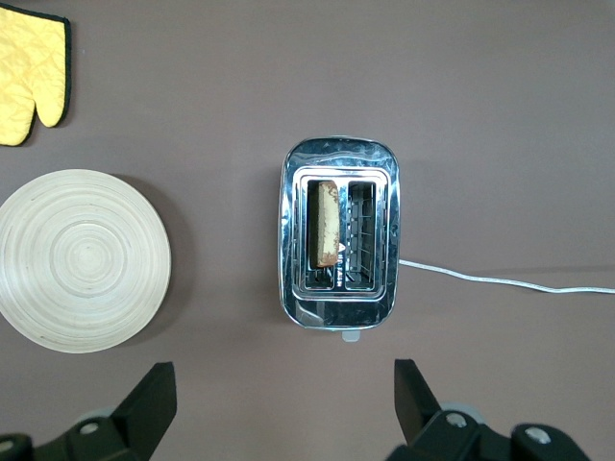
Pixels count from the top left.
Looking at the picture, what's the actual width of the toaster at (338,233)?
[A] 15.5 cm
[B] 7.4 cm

A

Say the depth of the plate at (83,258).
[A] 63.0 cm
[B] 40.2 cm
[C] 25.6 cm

A

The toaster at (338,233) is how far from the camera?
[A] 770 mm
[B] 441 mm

B

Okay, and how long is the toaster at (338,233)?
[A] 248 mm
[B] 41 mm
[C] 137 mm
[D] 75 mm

A

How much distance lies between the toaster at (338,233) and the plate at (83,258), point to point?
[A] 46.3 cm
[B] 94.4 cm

A

